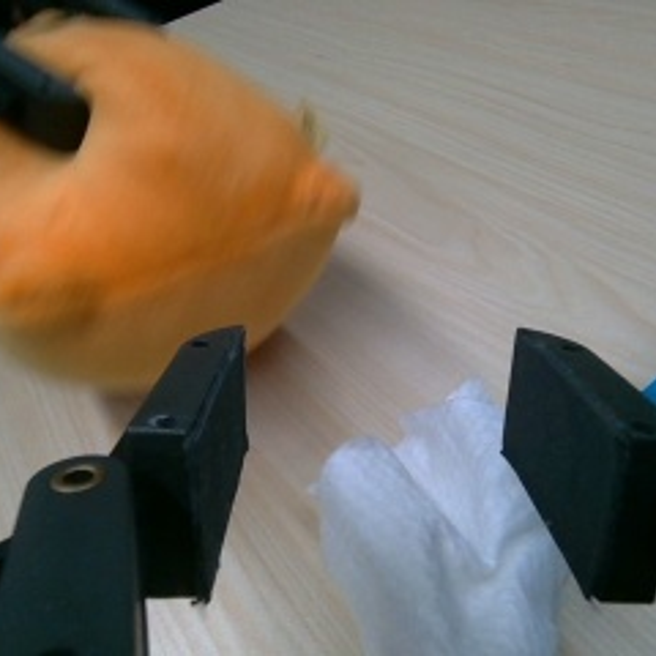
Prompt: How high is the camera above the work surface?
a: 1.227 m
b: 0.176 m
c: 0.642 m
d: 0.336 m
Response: b

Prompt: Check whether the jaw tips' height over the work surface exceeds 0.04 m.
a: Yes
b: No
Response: a

